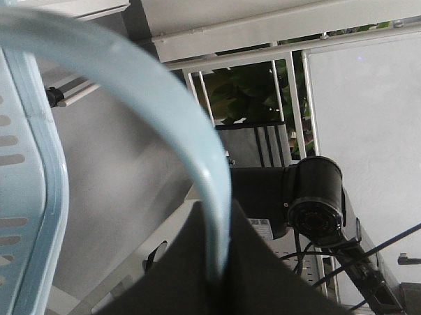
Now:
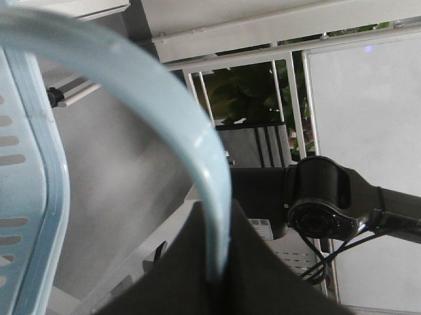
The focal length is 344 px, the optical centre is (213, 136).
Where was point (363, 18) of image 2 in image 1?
[363, 18]
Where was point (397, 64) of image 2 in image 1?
[397, 64]
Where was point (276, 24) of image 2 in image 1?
[276, 23]
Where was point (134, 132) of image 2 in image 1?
[134, 132]
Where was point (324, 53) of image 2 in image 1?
[324, 53]
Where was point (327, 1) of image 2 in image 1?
[327, 0]
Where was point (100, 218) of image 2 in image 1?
[99, 218]
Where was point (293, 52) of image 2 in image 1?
[293, 52]
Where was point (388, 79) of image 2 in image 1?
[388, 79]
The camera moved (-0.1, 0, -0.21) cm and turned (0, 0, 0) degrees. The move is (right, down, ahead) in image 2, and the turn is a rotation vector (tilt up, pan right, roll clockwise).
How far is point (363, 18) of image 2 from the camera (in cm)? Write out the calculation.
In image 1: (363, 18)
Lens distortion: small
Corrected for the turn = (363, 18) rotated by (0, 0, 0) degrees = (363, 18)
Disparity in x = 363 - 363 = 0 px, too small to triangulate
Estimated depth ~ 124.0 cm
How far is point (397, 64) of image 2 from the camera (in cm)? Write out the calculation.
In image 1: (397, 64)
Lens distortion: small
Corrected for the turn = (397, 64) rotated by (0, 0, 0) degrees = (397, 64)
Disparity in x = 397 - 397 = 0 px, too small to triangulate
Estimated depth ~ 99.3 cm
